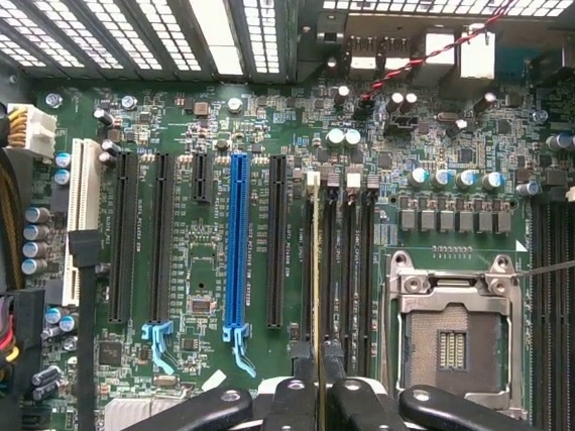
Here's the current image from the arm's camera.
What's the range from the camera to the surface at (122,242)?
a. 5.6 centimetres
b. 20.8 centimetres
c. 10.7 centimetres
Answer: b. 20.8 centimetres
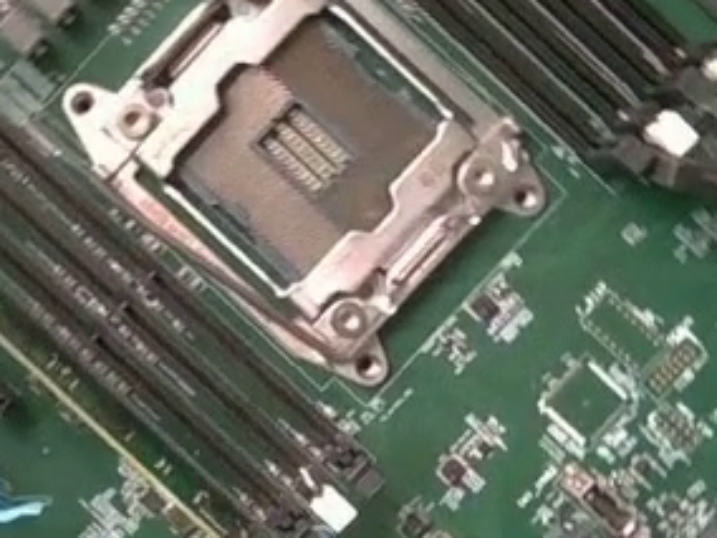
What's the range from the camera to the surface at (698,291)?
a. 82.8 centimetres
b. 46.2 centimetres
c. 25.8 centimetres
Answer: c. 25.8 centimetres
